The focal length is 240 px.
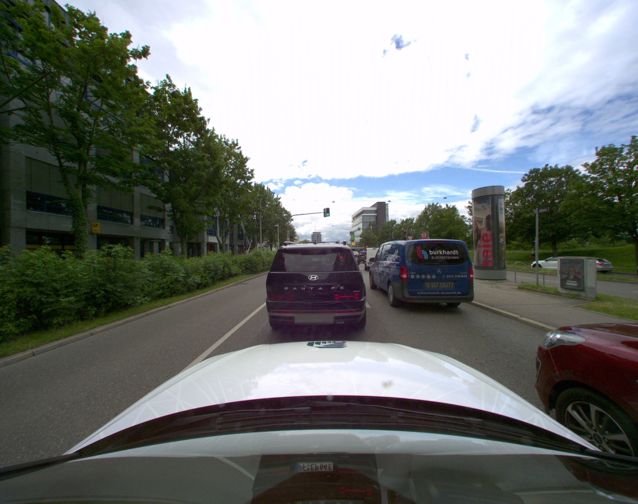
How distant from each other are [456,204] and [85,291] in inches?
1995

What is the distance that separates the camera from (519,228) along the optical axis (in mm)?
31803

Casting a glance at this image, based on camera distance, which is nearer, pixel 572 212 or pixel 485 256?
pixel 485 256

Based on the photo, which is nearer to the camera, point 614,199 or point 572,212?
point 614,199

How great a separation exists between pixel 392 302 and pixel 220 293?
711cm

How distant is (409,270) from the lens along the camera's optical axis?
18.9ft

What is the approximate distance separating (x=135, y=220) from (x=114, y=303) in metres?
16.9

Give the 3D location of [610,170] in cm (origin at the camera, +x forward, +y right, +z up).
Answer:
(2155, 2595, 714)

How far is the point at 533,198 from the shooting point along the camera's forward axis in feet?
117

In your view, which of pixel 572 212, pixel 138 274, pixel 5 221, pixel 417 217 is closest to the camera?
pixel 138 274

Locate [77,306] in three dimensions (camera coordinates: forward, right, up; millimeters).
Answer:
(5150, -5303, -1190)

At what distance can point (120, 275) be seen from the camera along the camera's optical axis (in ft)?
21.3

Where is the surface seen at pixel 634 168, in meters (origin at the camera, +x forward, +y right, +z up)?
(19.87, 25.89, 6.74)

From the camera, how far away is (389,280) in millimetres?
7019

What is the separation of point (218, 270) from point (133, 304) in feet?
16.2

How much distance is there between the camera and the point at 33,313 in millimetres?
4796

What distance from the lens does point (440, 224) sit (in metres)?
43.0

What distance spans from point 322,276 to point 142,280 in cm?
618

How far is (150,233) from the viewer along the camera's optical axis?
21.0 meters

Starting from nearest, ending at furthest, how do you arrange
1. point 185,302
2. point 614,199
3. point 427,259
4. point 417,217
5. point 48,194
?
point 427,259, point 185,302, point 48,194, point 614,199, point 417,217

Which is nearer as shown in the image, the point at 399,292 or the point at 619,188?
the point at 399,292

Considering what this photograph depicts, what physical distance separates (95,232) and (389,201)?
114ft

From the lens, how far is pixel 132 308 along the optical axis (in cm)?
691
